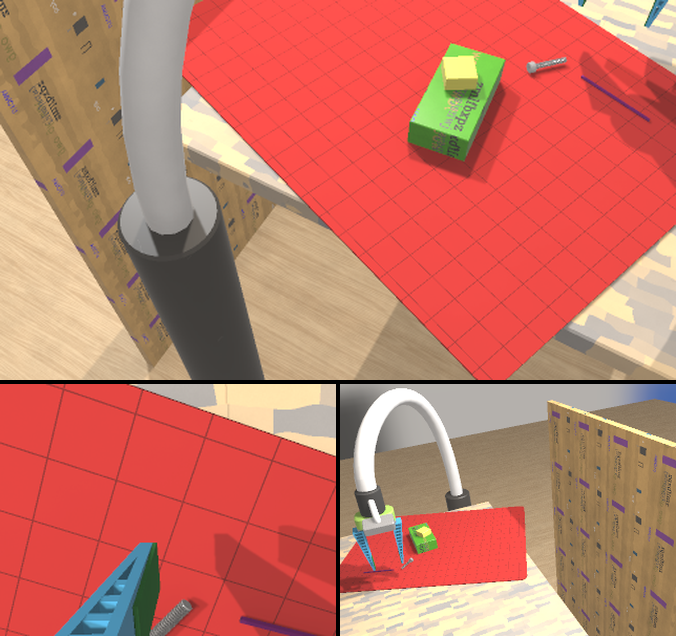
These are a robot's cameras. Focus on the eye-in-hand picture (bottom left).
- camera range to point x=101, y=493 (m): 0.204
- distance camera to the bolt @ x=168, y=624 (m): 0.213
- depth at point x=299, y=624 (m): 0.218
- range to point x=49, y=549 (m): 0.214
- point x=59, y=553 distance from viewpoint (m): 0.215
